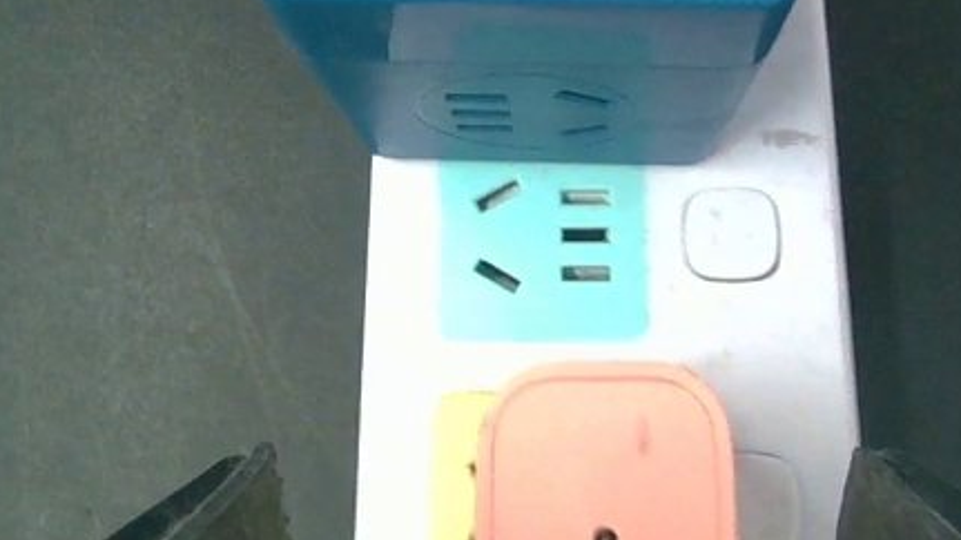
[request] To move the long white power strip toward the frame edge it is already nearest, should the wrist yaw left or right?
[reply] left
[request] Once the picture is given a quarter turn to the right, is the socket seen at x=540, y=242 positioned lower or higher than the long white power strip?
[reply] higher
